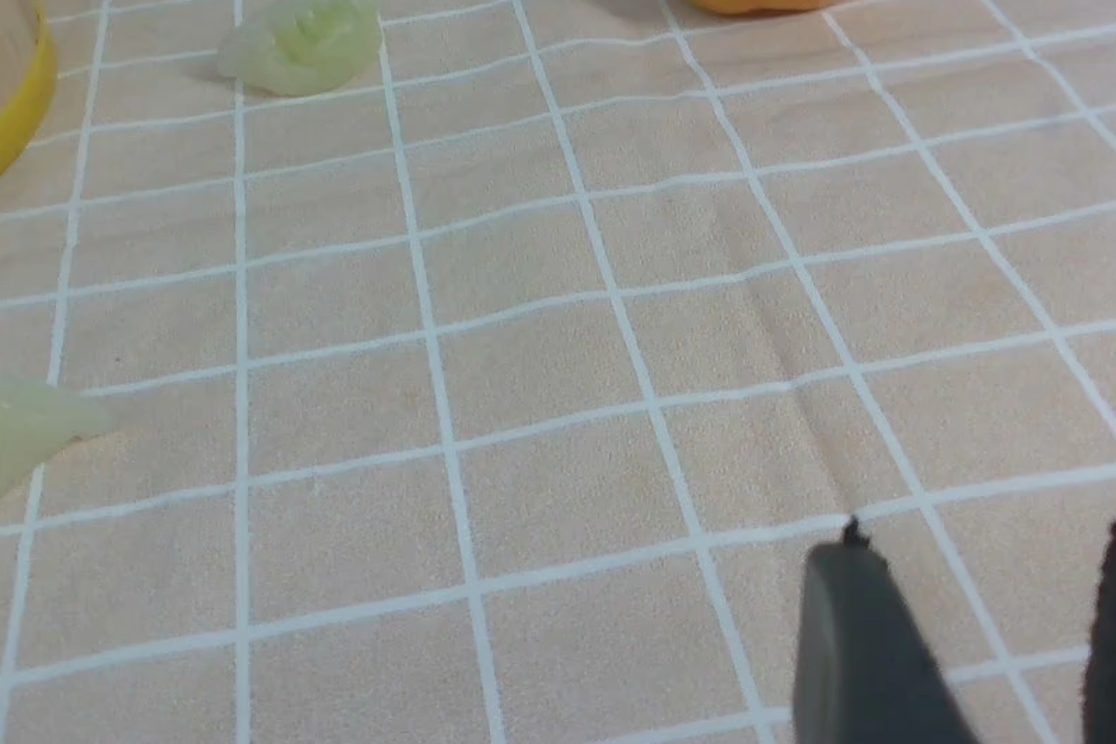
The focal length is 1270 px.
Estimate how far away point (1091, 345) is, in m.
0.30
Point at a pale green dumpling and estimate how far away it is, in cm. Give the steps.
Location: (301, 44)
Endpoints: (235, 78), (378, 7)
Apparent span = √((378 − 235)² + (78 − 7)²) = 160 px
True span ≈ 5.3 cm
Distance = focal length × true span / apparent span = 1270 × 5.3 / 160 = 42.1 cm
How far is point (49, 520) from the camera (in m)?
0.29
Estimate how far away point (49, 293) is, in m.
0.35
